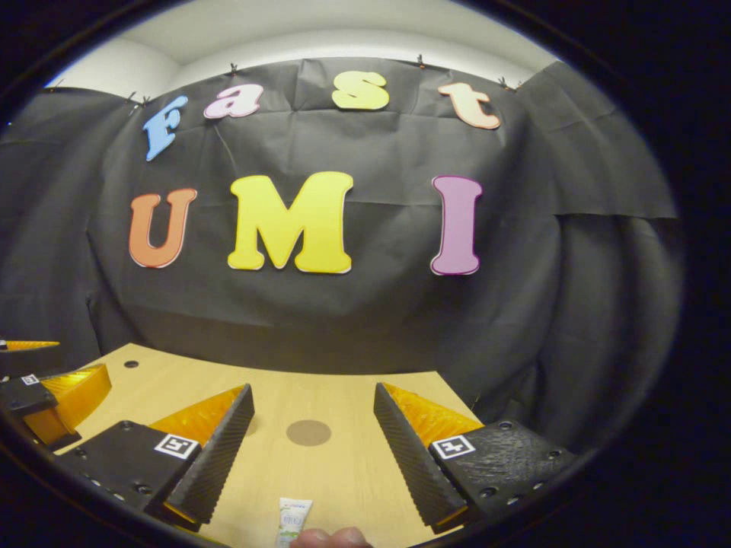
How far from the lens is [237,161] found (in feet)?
1.94

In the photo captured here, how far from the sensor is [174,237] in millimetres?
569

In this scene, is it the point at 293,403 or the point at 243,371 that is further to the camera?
the point at 243,371

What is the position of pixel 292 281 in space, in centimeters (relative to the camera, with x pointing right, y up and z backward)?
(-19.0, -2.4, -61.9)

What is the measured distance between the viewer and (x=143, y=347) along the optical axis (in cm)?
53.9

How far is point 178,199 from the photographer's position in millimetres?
571

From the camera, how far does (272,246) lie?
2.012 ft

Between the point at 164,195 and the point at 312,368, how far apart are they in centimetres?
80.5

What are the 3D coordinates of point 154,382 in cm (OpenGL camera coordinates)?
(-53.4, -32.8, -39.3)

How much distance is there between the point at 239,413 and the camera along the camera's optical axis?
99mm

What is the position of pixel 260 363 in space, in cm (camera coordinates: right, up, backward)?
(-29.9, -30.0, -62.0)

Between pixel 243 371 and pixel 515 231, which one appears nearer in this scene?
pixel 243 371

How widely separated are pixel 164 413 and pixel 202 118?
1.05m

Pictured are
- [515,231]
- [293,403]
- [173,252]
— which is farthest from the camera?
[515,231]

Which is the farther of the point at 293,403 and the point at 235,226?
the point at 235,226

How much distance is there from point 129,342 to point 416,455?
103.6cm

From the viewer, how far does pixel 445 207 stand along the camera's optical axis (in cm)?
63.5

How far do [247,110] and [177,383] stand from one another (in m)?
0.99

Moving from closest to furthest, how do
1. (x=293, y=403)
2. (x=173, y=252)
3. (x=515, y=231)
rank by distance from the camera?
(x=293, y=403)
(x=173, y=252)
(x=515, y=231)

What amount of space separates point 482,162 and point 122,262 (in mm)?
1278

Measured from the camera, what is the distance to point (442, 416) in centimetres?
9.9

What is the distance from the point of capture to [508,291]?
67.2 centimetres

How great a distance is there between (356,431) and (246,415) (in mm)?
417
